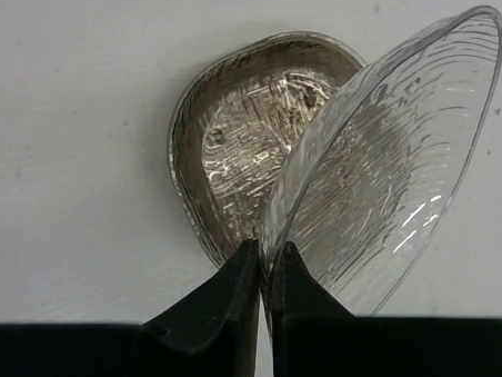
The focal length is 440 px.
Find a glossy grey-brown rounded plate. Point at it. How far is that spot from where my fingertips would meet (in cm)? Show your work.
Where the fingertips would meet: at (267, 250), depth ≈ 14.9 cm
Glossy grey-brown rounded plate: at (240, 118), depth ≈ 25.7 cm
Forward = object depth − fingertip depth = 25.7 − 14.9 = 10.8 cm
Right of the fingertips ≈ -2.0 cm
Down from the fingertips ≈ -6.6 cm
Straight-line distance = √(forward² + right² + down²) = √(10.8² + (-2.0)² + (-6.6)²) = 12.8 cm
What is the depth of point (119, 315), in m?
0.27
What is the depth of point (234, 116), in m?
0.26
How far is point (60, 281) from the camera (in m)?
0.25
